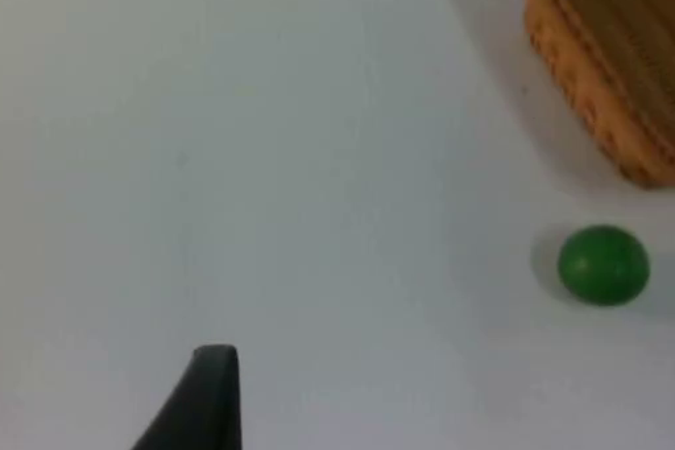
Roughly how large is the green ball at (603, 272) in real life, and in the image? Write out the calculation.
Actual size ≈ 4.2 cm
Edges: (603, 225), (603, 305)
Size in pixels = 305 − 225 = 80 px
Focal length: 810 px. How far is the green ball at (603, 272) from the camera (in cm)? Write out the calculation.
Distance = focal length × actual size / size in pixels = 810 × 4.2 / 80 = 42.5 cm
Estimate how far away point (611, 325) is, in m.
0.427
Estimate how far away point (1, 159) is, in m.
0.449
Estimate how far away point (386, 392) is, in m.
0.404
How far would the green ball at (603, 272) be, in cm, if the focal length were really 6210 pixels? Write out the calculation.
Distance = focal length × actual size / size in pixels = 6210 × 4.2 / 80 = 326.0 cm
